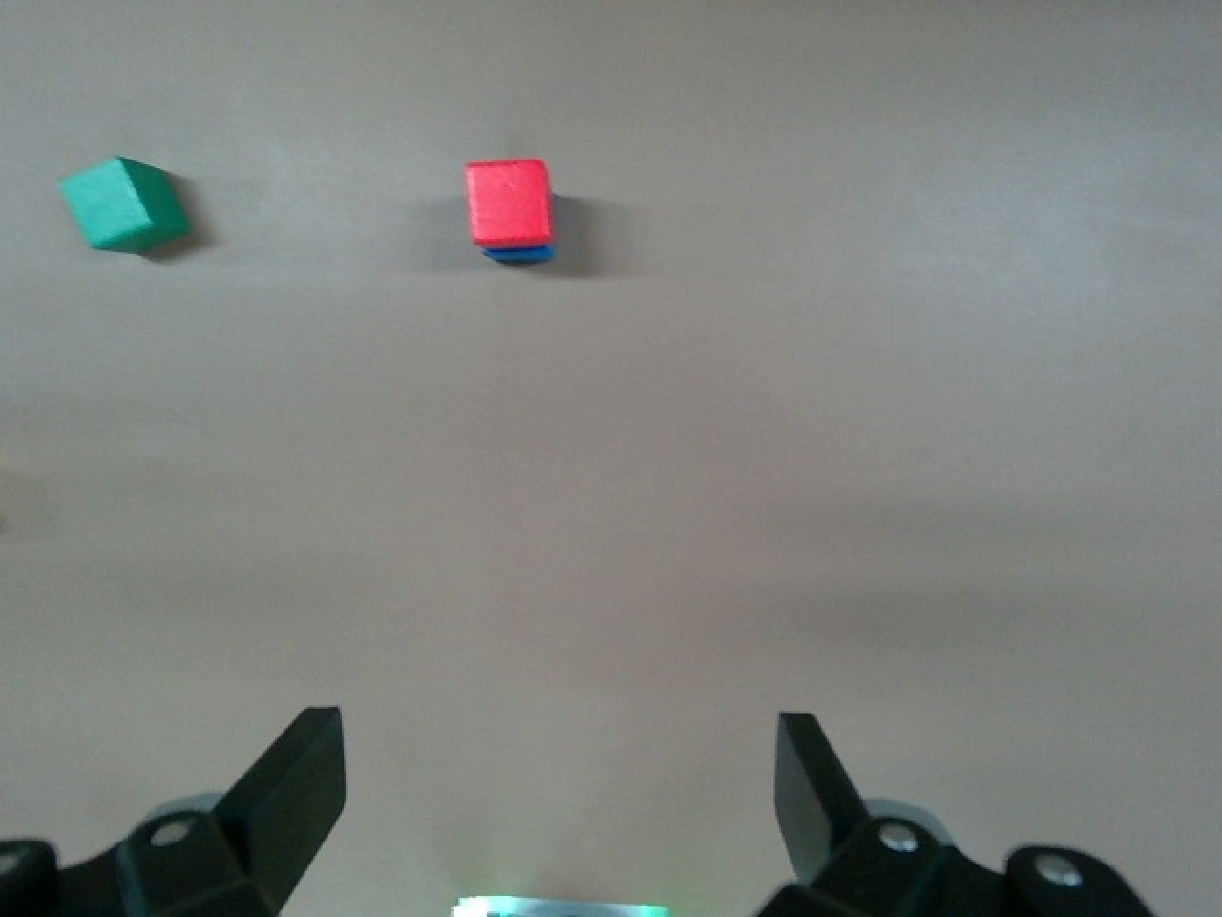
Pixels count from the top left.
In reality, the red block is 5.1 centimeters wide.
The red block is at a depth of 46.6 centimeters.
